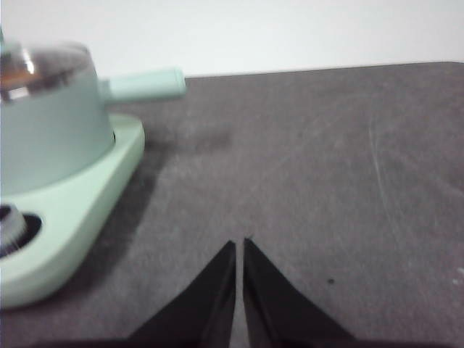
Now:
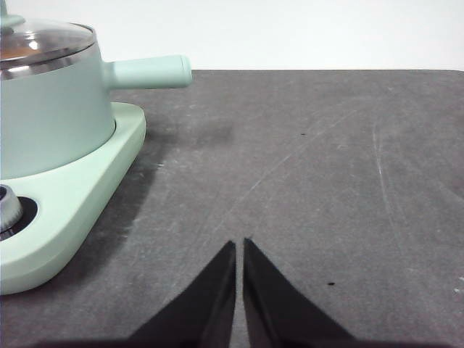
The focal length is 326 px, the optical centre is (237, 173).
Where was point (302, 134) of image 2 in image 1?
[299, 135]
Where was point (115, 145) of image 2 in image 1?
[115, 157]
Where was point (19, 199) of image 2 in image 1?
[23, 215]
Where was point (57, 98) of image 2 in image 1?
[56, 114]
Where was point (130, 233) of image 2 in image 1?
[133, 242]
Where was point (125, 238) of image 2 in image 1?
[128, 247]
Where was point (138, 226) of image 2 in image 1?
[141, 234]
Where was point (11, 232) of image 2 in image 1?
[18, 248]
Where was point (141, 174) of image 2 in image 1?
[142, 183]
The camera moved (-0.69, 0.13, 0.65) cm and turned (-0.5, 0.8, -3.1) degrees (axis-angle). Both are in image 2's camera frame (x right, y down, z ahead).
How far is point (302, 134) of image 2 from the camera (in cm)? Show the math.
Match in image 1: (299, 135)
Lens distortion: small
With the camera's turn undone = (299, 135) rotated by (0.5, -0.8, 3.1) degrees = (296, 135)
Shift in x = 296 - 302 = -6 px, too small to triangulate
Depth by eye ≈ 44.7 cm
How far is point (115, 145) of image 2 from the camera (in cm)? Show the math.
Match in image 1: (115, 157)
Lens distortion: small
With the camera's turn undone = (115, 157) rotated by (0.5, -0.8, 3.1) degrees = (111, 147)
Shift in x = 111 - 115 = -4 px, too small to triangulate
Depth by eye ≈ 31.3 cm
